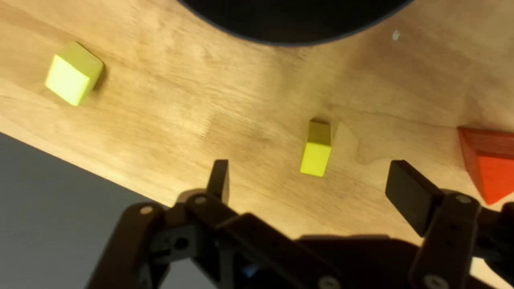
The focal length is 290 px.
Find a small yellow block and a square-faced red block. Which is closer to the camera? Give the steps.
Small yellow block: at (75, 68), depth ≈ 22.9 cm
Square-faced red block: at (486, 145), depth ≈ 20.4 cm
Comparison: 20.4 < 22.9
Closer to the camera: square-faced red block
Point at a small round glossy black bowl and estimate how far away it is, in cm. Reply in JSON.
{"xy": [286, 22], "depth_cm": 16.8}
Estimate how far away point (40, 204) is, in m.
0.392
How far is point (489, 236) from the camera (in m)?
0.113
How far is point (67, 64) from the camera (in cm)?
22.7
